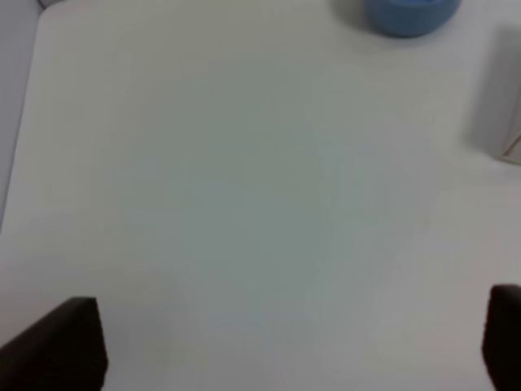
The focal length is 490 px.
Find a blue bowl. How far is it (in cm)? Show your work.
Position in the image: (409, 15)
Edge pixels: (366, 18), (449, 18)
Span in the image = 449 − 366 = 83 px
Physical span ≈ 8.5 cm
Distance = focal length × physical span / span in the image = 490 × 8.5 / 83 = 50.2 cm
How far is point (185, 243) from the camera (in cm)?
48.7
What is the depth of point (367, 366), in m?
0.405
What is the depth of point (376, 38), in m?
0.558
